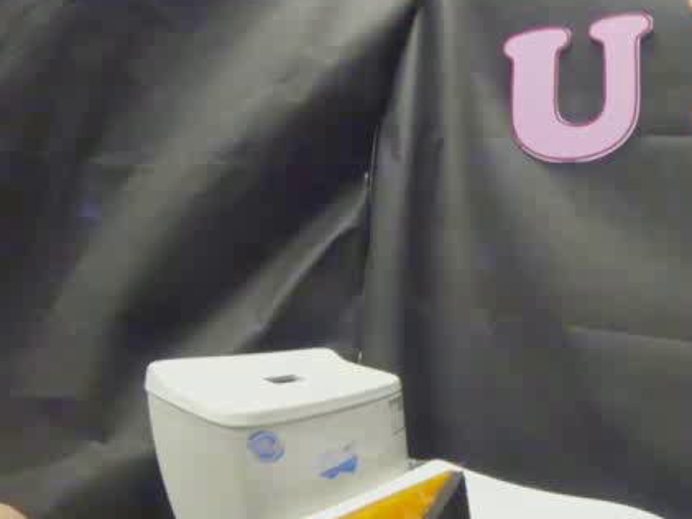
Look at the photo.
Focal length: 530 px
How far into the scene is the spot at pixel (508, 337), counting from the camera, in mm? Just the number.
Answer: 864
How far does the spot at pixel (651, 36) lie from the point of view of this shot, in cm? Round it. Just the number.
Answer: 73
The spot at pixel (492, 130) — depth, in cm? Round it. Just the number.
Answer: 93
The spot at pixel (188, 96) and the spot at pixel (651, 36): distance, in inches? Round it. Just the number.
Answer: 32
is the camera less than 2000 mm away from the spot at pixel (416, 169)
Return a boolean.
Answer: True
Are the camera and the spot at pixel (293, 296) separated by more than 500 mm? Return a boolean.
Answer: True
